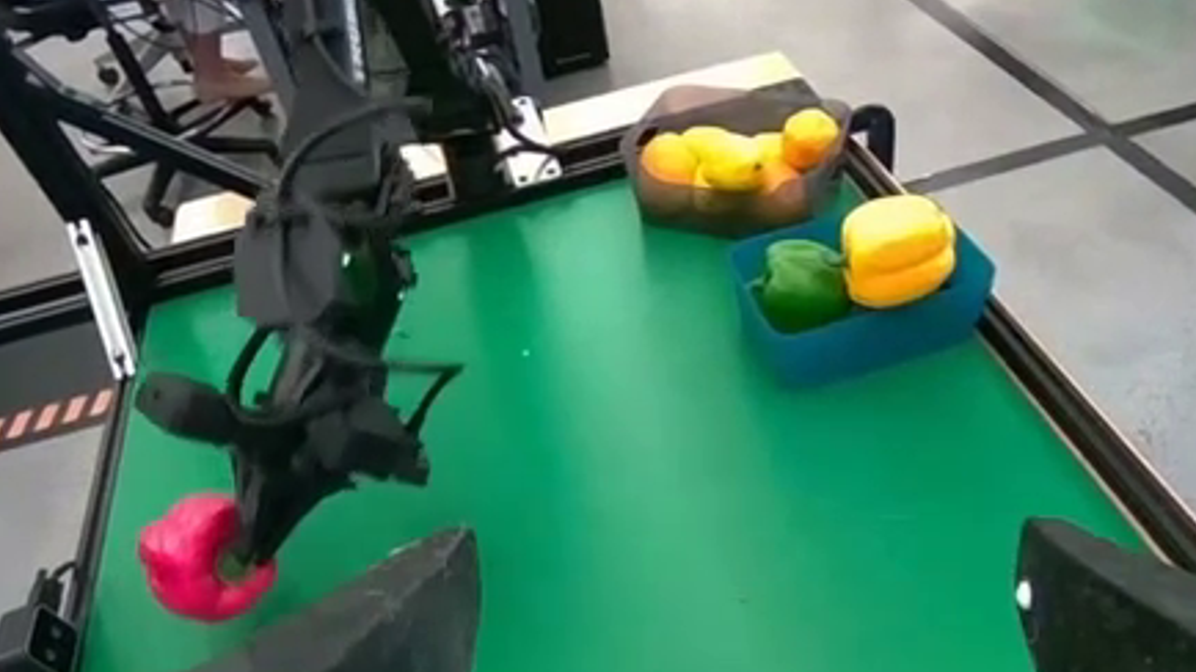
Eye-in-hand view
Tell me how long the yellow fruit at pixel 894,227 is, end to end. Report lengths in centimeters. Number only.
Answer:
8
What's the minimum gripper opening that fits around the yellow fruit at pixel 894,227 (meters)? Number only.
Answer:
0.06
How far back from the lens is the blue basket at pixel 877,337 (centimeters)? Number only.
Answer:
68
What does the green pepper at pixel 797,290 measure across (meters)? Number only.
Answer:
0.06
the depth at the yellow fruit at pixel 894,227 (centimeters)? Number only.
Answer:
64
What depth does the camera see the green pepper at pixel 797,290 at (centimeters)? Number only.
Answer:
65
